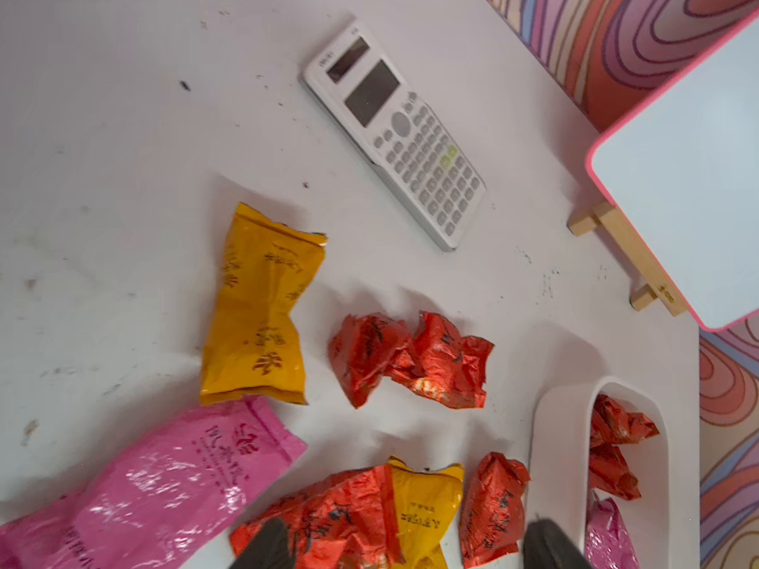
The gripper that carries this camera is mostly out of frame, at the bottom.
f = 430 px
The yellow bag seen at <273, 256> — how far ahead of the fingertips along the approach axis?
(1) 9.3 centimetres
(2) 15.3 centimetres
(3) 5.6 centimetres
(2) 15.3 centimetres
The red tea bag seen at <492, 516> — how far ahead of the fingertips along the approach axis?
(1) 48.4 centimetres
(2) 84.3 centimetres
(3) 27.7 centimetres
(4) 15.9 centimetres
(4) 15.9 centimetres
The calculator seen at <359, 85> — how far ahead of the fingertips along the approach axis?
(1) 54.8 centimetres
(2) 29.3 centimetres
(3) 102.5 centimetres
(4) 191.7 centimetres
(2) 29.3 centimetres
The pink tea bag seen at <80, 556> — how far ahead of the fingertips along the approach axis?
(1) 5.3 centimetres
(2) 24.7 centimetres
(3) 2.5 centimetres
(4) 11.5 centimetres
(1) 5.3 centimetres
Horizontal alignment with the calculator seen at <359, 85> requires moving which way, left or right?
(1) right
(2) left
(2) left
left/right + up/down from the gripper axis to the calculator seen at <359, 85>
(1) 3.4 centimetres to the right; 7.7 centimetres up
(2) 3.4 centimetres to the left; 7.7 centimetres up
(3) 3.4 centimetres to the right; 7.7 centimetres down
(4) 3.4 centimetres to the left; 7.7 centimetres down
(2) 3.4 centimetres to the left; 7.7 centimetres up
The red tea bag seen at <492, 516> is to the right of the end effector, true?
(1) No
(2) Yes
(2) Yes
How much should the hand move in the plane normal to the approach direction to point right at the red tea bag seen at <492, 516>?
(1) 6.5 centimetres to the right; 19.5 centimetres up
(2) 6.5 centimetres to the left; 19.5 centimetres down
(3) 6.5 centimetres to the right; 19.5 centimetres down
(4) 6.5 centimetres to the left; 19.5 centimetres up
(3) 6.5 centimetres to the right; 19.5 centimetres down
